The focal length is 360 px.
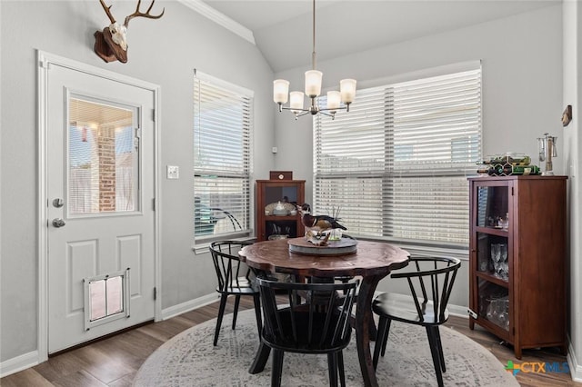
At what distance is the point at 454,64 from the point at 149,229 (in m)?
3.31

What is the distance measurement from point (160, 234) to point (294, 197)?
1604 millimetres

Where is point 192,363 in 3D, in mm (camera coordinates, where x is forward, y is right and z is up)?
(2477, -680, -1176)

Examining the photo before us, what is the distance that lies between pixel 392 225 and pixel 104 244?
2847 millimetres

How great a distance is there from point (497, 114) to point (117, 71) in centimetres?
339

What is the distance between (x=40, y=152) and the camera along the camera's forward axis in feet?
8.29

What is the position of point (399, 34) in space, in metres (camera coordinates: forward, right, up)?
(3.77, 1.14, 1.67)

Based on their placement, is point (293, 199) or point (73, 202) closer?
point (73, 202)

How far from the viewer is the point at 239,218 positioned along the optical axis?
4344 millimetres

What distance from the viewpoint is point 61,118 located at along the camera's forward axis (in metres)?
2.65

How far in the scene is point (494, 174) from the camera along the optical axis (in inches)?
114

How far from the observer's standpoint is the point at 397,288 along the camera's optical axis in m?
3.87

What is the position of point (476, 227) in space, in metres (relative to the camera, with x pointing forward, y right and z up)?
(3.11, 1.61, -0.29)

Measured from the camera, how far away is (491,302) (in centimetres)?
297

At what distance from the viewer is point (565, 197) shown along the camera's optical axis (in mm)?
2695

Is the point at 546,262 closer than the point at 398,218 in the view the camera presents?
Yes

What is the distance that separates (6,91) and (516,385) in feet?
12.3

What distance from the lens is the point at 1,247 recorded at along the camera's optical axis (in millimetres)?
2346

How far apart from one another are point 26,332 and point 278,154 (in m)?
3.21

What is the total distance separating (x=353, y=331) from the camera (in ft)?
10.1

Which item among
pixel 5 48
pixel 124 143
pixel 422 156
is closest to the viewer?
pixel 5 48

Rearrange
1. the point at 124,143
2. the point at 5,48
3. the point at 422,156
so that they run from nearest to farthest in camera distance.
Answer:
the point at 5,48, the point at 124,143, the point at 422,156

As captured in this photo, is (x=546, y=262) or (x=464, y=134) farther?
(x=464, y=134)
